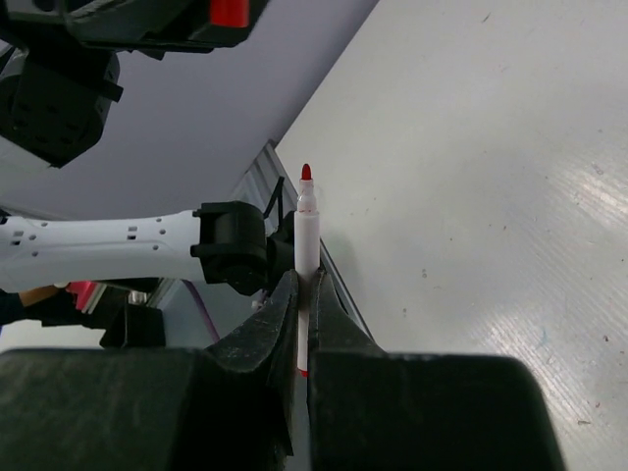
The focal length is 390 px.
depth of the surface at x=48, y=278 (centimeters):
37.5
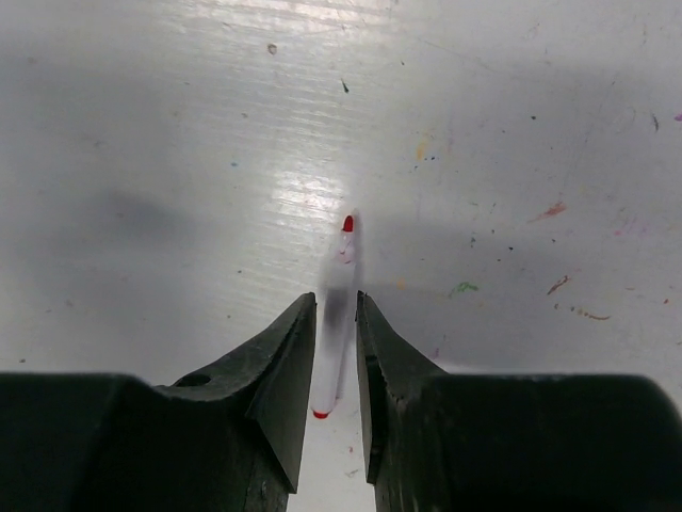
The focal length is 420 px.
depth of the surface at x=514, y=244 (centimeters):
14.2
